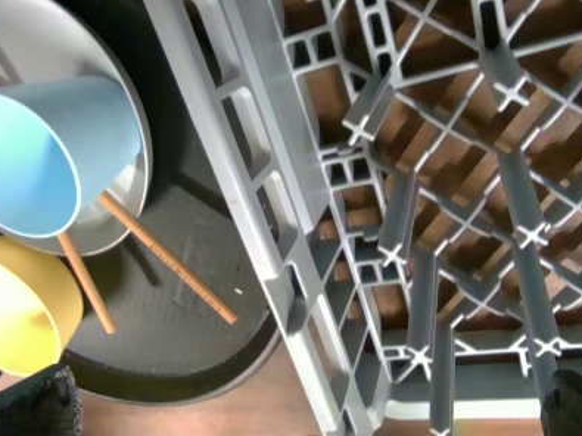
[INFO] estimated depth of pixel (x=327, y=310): 10.0 inches
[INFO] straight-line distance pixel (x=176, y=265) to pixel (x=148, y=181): 2.2 inches
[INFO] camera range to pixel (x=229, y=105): 8.6 inches
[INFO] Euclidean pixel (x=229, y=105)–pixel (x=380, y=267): 5.3 inches
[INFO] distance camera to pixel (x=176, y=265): 12.2 inches
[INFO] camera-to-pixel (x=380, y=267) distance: 11.4 inches
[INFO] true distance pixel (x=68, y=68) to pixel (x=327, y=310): 8.6 inches
